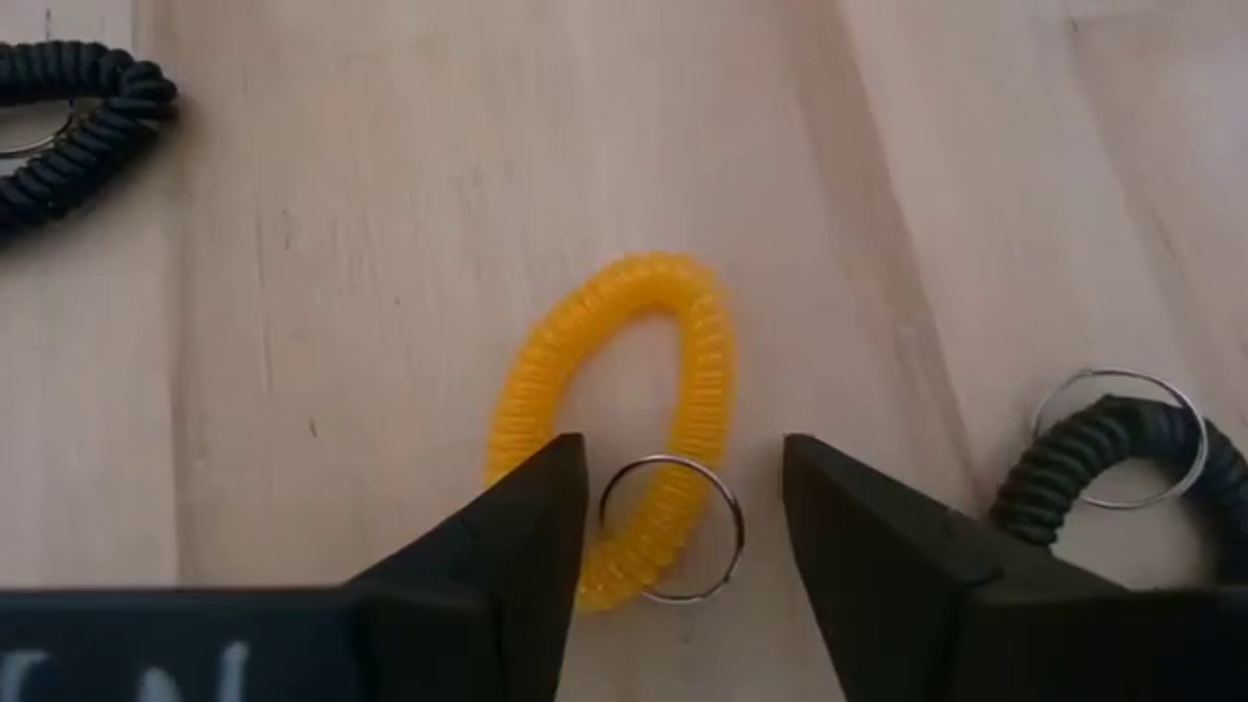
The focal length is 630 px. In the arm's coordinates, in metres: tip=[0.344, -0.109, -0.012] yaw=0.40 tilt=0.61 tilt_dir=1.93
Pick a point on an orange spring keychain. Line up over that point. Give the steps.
Orange spring keychain: at (648, 281)
Spot straight below the gripper: (687, 466)
Offset right in the image ≈ -0.006 m
Offset up in the image ≈ 0.031 m
Image right, in the arm's axes = (cos(yaw), sin(yaw)) = (cos(0.40), sin(0.40)) = (0.921, 0.389)
Image up, in the arm's axes = (-sin(yaw), cos(yaw)) = (-0.389, 0.921)
Move = offset right × image right + offset up × image up = -0.006 × (0.921, 0.389) + 0.031 × (-0.389, 0.921) = (-0.018, 0.026) m
Target = tip + move = (0.344, -0.109) + (-0.018, 0.026) = (0.326, -0.083) m
Distance to move = √((-0.018)² + 0.026²) = 0.032 m
Lined up to begin with (within 0.02 m)? 0.032 ≥ 0.02, so no
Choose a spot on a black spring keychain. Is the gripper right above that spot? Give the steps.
Black spring keychain: at (59, 71)
Spot straight below the gripper: (687, 466)
Offset right in the image ≈ -0.112 m
Offset up in the image ≈ 0.069 m
Image right, in the arm's axes = (cos(yaw), sin(yaw)) = (cos(0.40), sin(0.40)) = (0.921, 0.389)
Image up, in the arm's axes = (-sin(yaw), cos(yaw)) = (-0.389, 0.921)
Move = offset right × image right + offset up × image up = -0.112 × (0.921, 0.389) + 0.069 × (-0.389, 0.921) = (-0.130, 0.020) m
Target = tip + move = (0.344, -0.109) + (-0.130, 0.020) = (0.214, -0.089) m
Distance to move = √((-0.130)² + 0.020²) = 0.132 m
Lined up (within 0.02 m)? 0.132 ≥ 0.02, so no
